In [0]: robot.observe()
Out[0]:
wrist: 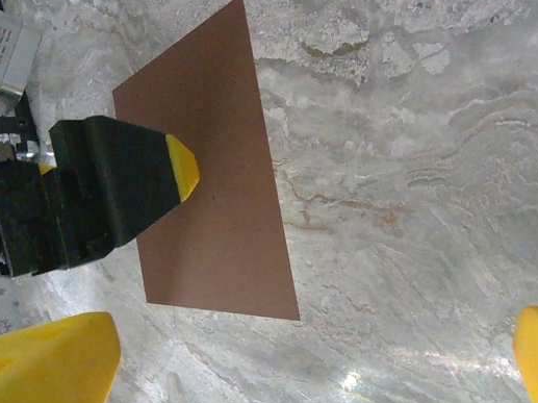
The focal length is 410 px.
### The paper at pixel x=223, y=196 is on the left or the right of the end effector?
left

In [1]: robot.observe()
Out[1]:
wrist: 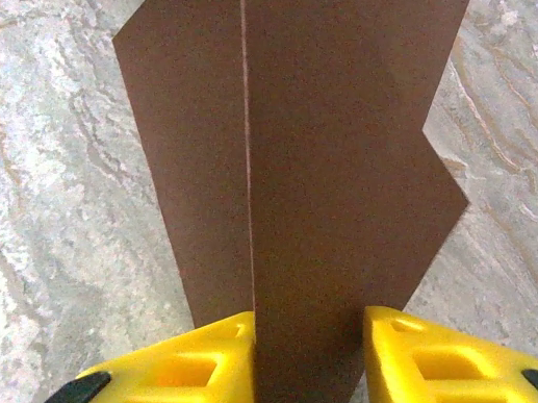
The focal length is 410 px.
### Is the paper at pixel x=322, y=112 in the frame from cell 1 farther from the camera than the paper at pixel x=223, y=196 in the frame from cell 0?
no

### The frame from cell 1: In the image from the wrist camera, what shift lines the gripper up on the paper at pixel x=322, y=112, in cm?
0.1 cm right and 5.1 cm up

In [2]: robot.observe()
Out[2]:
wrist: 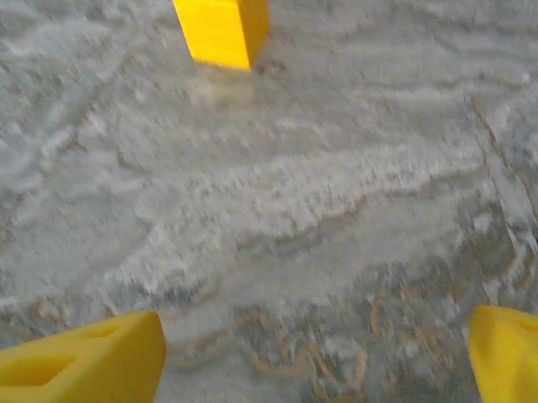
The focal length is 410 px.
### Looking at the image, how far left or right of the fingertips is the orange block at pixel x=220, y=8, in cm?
4.1 cm left

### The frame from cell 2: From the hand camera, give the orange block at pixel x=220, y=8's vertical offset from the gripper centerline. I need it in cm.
6.2 cm up

